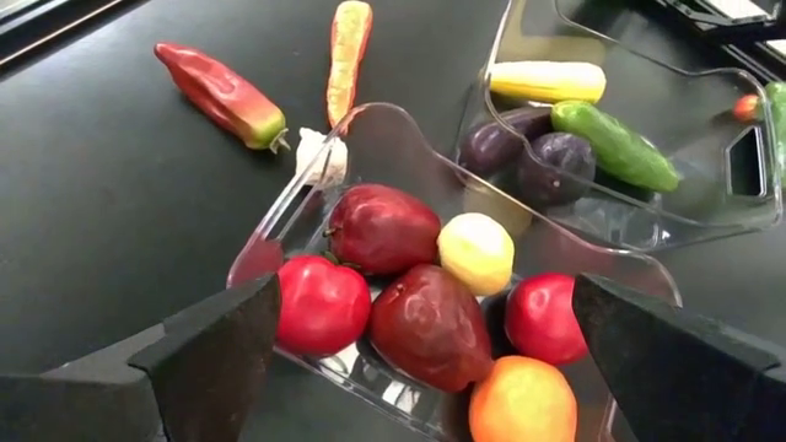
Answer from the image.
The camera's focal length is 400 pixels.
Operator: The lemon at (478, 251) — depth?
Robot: 27.6 centimeters.
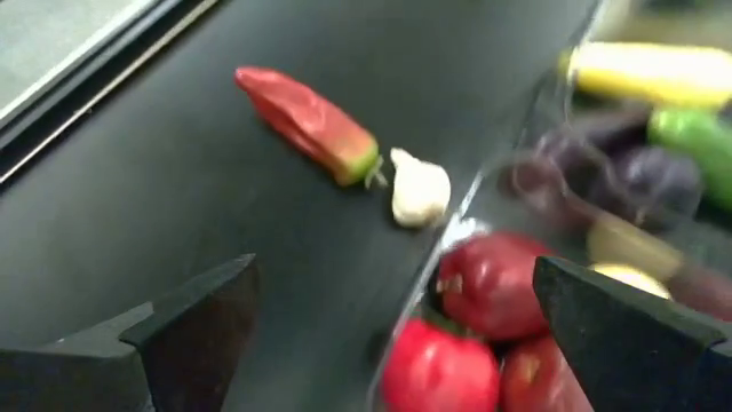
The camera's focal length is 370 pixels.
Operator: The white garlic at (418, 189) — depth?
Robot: 26.4 centimeters.
